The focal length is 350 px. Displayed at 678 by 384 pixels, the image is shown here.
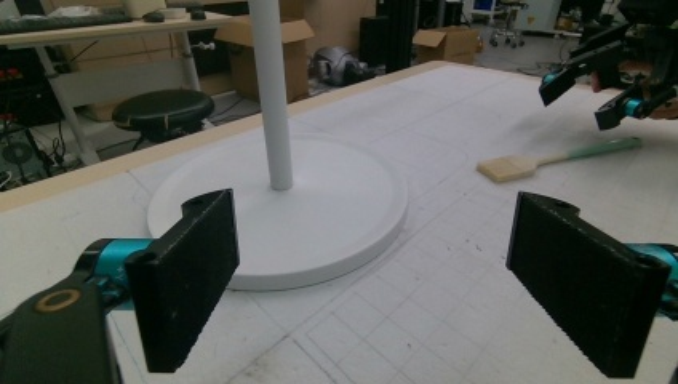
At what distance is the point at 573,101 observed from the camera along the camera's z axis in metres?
0.499

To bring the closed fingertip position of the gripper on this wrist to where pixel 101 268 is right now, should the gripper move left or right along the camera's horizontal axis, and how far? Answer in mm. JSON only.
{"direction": "left", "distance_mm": 62}

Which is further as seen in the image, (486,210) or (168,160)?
(168,160)

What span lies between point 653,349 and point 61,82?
1.952m

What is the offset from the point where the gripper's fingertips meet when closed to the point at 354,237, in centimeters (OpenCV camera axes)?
(0.0, 2.3, 11.8)

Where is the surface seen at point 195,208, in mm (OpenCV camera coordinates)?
(-36, 4, 86)

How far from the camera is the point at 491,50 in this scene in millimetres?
3935

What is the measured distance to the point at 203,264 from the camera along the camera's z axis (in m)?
0.082

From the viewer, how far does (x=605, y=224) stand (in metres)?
0.259

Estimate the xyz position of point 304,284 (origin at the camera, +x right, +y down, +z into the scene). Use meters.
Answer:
(-0.021, 0.055, 0.208)

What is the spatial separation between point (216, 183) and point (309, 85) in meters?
2.419

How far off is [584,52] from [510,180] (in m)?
0.187

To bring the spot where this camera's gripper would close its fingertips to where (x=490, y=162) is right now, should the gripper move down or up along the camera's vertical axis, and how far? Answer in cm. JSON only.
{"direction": "up", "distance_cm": 3.6}

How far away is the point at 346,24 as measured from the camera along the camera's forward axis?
3072mm

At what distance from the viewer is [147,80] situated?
168.5 centimetres

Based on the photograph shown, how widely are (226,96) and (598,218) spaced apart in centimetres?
258.5

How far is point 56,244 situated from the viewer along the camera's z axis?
24.6cm

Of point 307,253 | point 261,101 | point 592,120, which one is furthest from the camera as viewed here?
point 592,120

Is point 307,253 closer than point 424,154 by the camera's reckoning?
Yes

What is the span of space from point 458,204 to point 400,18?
6.172 ft

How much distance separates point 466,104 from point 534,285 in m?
0.448

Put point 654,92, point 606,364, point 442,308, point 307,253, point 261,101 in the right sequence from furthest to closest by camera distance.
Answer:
1. point 654,92
2. point 261,101
3. point 307,253
4. point 442,308
5. point 606,364

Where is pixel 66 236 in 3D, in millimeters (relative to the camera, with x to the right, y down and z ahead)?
(-200, 32, 253)

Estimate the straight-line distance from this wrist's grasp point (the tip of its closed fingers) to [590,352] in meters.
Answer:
0.065

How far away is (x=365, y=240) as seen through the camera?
0.230 m

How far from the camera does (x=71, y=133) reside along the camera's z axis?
1891 millimetres

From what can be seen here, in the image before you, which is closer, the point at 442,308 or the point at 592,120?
the point at 442,308
